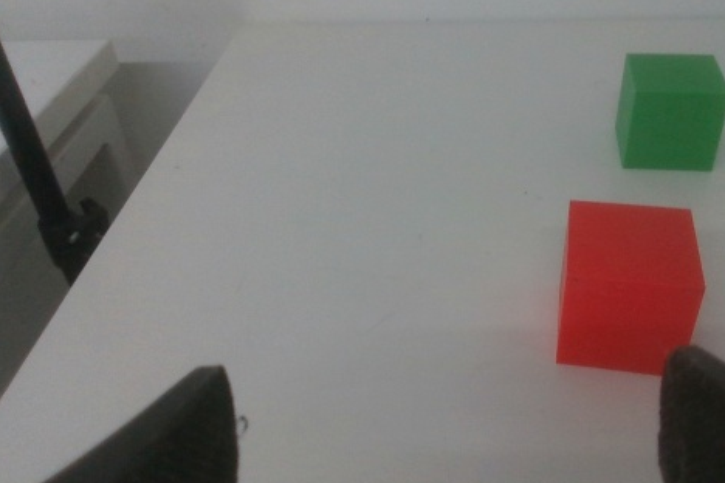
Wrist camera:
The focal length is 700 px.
Approach-axis distance from fingertips to the dark pole at pixel column 13, row 121, please. Use centimetres.
Answer: Roughly 29.1 centimeters
lateral delta fingertips to the dark pole at pixel column 13, row 121
Use centimetres.
Answer: Left: 23.8 centimeters
how far from the green cube at pixel column 674, row 110 are the gripper tips right now
Use centimetres.
Answer: Roughly 31.9 centimeters
the depth at the red cube at pixel column 631, row 288 in centimetres?
Answer: Roughly 26.8 centimeters
Could you work out how far sideways the hand has to go to line up with the red cube at pixel column 631, row 288 in centimetres?
Answer: Right: 7.3 centimeters
